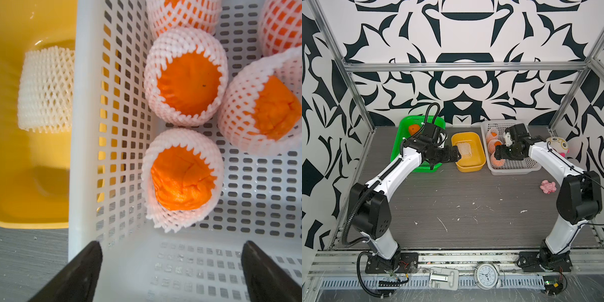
To reach the yellow plastic tub located at [6, 183], the hand has to go left.
To be level with the yellow plastic tub located at [6, 183], the gripper must still advance 106mm.
